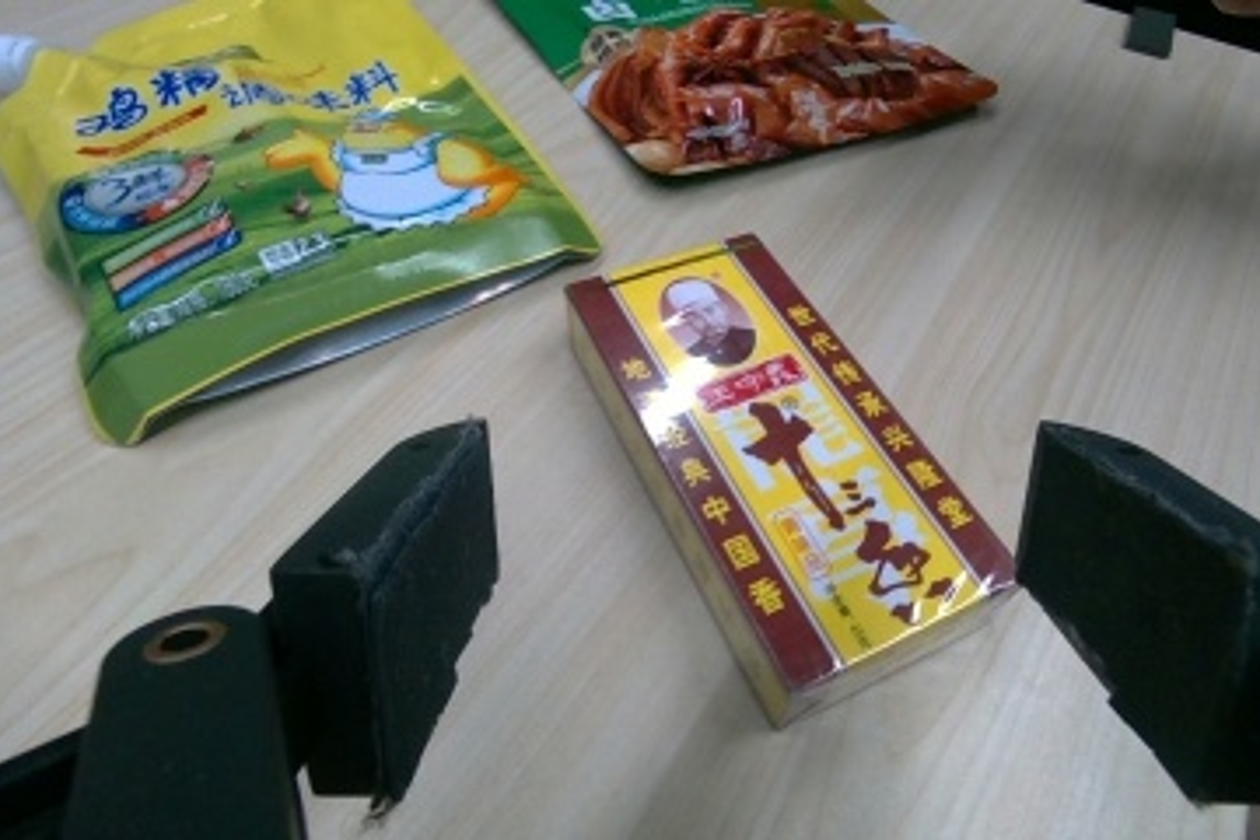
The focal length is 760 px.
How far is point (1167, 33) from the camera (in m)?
0.365
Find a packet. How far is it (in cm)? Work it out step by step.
Position in the image: (288, 194)
Opposite edges: (48, 262), (479, 88)
Span in the image = √((479 - 48)² + (262 - 88)²) = 465 px
Physical span ≈ 14.2 cm
Depth = focal length · physical span / span in the image = 760 · 14.2 / 465 = 23.2 cm
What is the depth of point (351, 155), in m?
0.231
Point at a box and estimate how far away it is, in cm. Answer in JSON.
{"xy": [848, 561], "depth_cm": 15.7}
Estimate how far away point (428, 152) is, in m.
0.239
